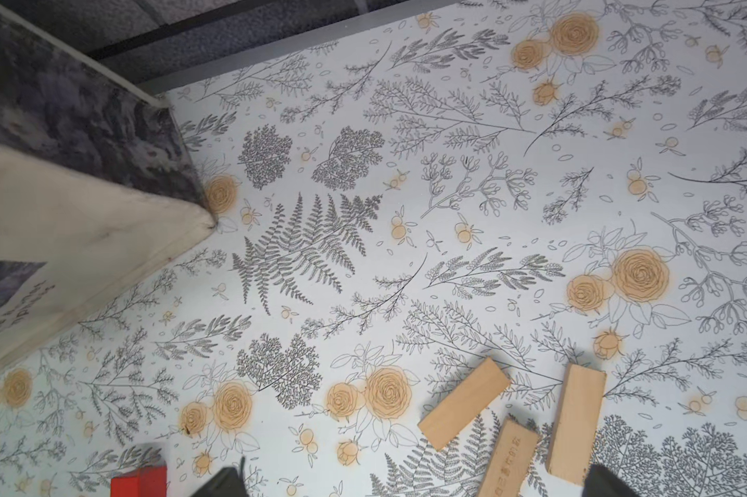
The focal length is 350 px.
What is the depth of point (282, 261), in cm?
33.4
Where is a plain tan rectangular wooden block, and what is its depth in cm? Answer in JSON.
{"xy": [484, 383], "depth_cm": 26.9}
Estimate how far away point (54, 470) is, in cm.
34.7
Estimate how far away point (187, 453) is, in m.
0.322
